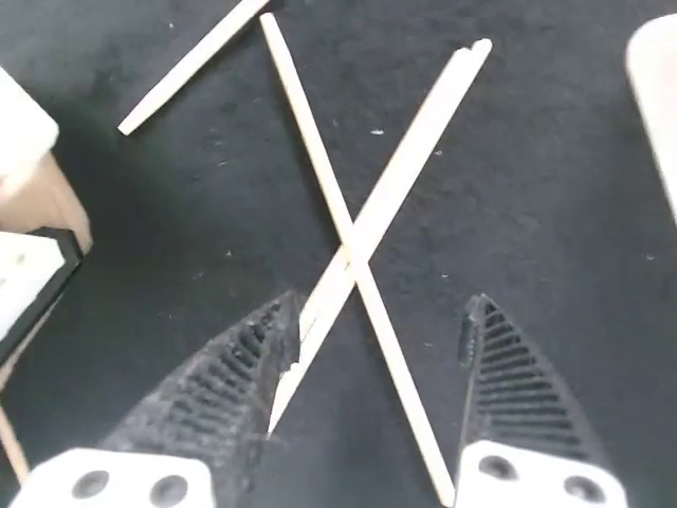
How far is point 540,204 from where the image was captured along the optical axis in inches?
7.42

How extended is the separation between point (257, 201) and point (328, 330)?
0.06 m

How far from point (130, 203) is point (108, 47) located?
0.06 m

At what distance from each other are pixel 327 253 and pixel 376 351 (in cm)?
4.1

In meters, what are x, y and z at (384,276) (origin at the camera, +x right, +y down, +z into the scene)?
(0.020, 0.011, 0.182)

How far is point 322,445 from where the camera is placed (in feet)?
0.58

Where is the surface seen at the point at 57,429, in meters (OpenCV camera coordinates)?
(-0.097, 0.064, 0.171)

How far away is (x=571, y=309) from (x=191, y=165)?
0.512 feet

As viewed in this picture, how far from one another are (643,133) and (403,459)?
159 mm

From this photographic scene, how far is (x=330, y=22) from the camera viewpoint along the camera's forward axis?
18.5 cm

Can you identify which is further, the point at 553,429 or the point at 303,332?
the point at 303,332

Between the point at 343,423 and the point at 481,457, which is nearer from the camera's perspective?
the point at 481,457

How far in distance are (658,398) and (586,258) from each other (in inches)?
2.47

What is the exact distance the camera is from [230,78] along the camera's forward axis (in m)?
0.18

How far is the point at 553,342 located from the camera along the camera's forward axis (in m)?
0.19

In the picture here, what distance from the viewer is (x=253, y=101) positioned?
0.18 meters

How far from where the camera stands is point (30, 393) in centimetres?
17.1

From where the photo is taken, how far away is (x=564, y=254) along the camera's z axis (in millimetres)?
189

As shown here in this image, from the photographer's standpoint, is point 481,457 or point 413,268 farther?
point 413,268

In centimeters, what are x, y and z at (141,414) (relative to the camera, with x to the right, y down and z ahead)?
(-3.5, 3.0, 8.7)

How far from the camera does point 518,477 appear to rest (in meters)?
0.07
